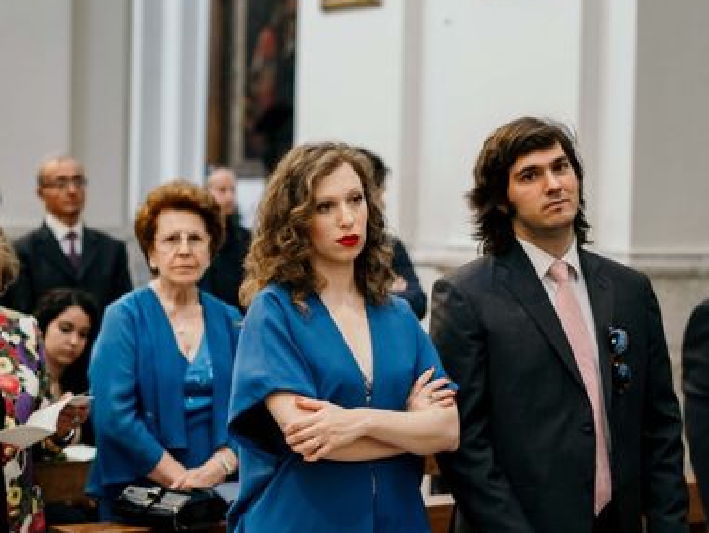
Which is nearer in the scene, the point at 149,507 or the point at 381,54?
the point at 149,507

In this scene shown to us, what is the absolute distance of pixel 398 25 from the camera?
33.4 ft

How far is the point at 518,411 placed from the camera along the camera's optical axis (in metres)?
4.32

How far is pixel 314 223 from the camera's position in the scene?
4.28m

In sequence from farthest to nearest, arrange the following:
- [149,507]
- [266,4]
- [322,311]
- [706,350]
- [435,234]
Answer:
1. [266,4]
2. [435,234]
3. [149,507]
4. [322,311]
5. [706,350]

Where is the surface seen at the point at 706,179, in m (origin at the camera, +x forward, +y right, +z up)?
(9.14, 1.68, 0.42)

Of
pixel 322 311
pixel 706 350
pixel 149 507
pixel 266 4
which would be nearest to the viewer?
pixel 706 350

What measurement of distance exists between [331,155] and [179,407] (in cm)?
185

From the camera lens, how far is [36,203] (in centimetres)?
1411

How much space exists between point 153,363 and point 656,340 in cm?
197

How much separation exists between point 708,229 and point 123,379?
4.09 m

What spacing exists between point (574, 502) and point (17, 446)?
5.29 feet

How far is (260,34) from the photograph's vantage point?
1604 cm

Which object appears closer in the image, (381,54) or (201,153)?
(381,54)

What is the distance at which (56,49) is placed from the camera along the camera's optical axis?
46.8ft

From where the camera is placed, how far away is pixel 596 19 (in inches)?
358

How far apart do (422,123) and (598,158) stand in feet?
4.66

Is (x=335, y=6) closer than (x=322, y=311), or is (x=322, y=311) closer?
(x=322, y=311)

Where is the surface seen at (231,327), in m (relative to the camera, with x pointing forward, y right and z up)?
(6.15, -0.40, -0.20)

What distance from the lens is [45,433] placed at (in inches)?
194

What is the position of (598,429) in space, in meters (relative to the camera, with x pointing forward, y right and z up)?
(4.36, 0.56, -0.37)

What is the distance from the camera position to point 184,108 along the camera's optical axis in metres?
17.0

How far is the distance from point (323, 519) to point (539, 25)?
18.0 ft
